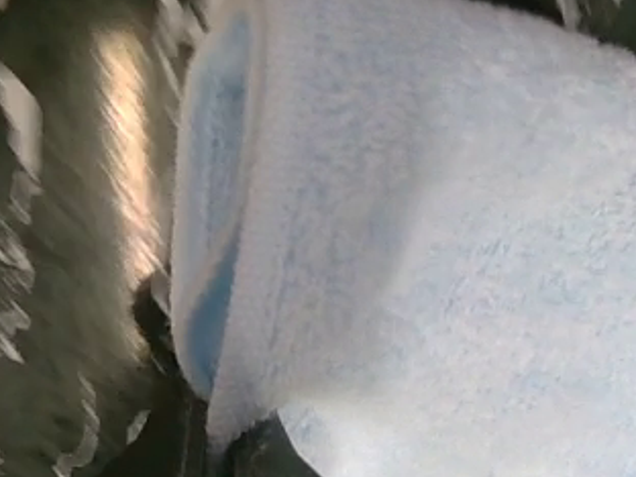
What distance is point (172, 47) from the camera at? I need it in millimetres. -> It's about 196 millimetres away.
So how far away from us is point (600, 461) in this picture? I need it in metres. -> Close to 0.197 metres.
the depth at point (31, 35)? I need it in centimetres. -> About 19.5 centimetres from the camera.
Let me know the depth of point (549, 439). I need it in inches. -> Somewhere near 7.5 inches.
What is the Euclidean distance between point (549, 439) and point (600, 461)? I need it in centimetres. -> Best guess: 1.7 centimetres.
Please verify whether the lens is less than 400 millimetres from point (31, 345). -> Yes
